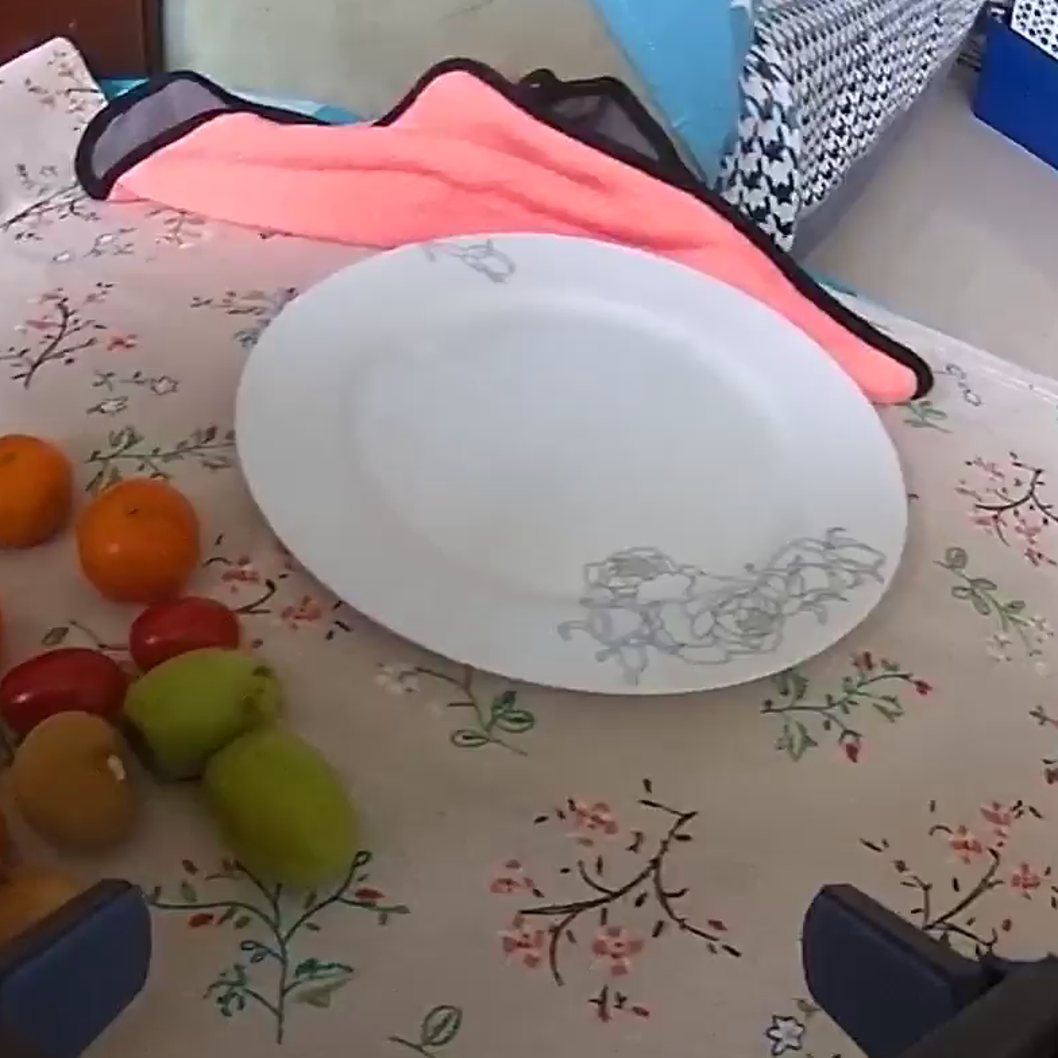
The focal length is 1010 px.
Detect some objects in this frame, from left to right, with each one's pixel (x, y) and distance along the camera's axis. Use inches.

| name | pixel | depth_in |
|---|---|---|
| green fruit | [69, 779] | 7.9 |
| red tomato | [163, 630] | 9.2 |
| green fruit | [188, 707] | 8.4 |
| green fruit | [280, 807] | 7.9 |
| pink cloth | [460, 159] | 14.1 |
| white plate | [572, 463] | 11.7 |

